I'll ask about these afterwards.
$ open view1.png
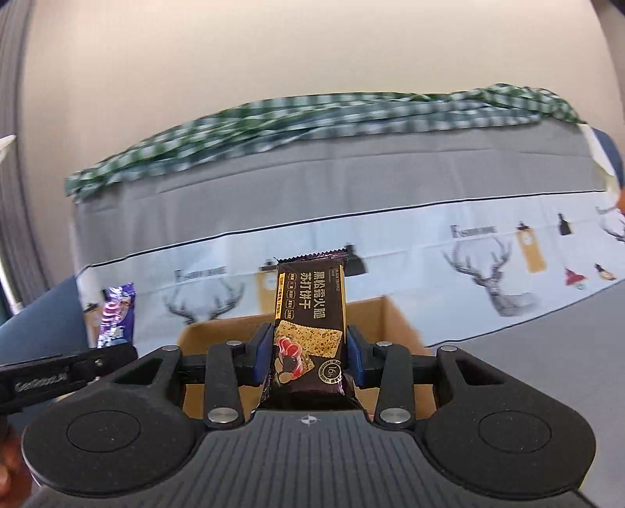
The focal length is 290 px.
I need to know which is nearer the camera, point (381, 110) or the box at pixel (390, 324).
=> The box at pixel (390, 324)
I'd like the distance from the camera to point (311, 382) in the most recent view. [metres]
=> Approx. 0.119 metres
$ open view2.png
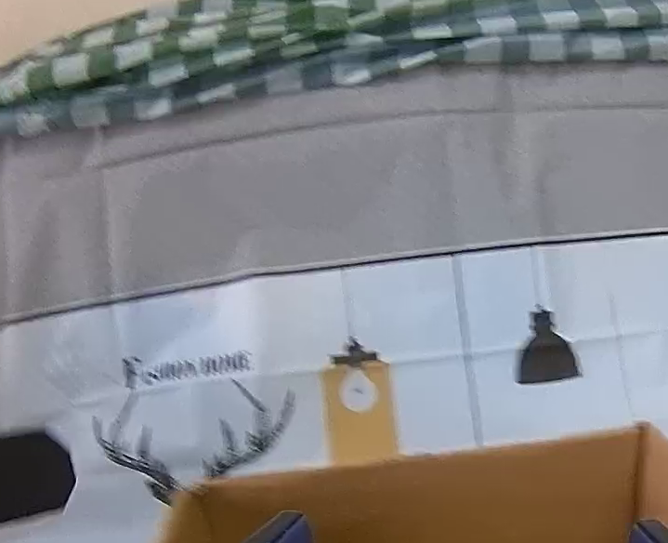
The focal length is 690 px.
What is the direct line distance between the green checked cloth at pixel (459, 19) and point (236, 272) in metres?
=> Approx. 0.311 metres
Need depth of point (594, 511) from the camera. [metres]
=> Approx. 0.382 metres
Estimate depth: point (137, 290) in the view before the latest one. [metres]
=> Approx. 0.595 metres
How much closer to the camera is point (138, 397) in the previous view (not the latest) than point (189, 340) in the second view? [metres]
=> 0.564 metres
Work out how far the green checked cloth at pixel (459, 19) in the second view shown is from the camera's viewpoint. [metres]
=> Approx. 0.622 metres
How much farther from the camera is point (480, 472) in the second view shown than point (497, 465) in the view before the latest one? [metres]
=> 0.341 metres
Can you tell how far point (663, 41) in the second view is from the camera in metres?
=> Approx. 0.608 metres
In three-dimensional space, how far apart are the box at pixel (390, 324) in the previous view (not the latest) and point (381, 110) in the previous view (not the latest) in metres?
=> Approx. 0.477 metres
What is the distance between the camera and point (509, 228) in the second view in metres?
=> Approx. 0.608 metres
